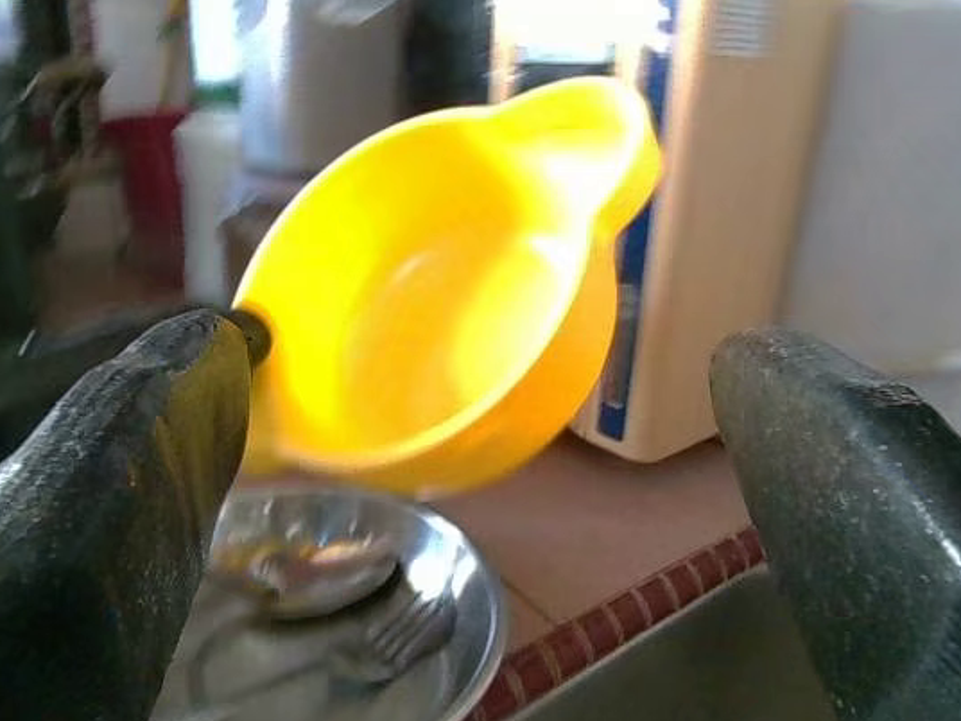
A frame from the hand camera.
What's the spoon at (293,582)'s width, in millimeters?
Approx. 32 mm.
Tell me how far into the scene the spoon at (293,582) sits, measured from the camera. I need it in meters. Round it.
Approx. 0.31 m.
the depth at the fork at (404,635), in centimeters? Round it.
Approx. 29 cm.
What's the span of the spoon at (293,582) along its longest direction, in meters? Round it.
Approx. 0.08 m.
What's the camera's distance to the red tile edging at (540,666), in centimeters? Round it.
Approx. 29 cm.
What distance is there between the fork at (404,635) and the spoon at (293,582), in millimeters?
Approx. 57 mm.
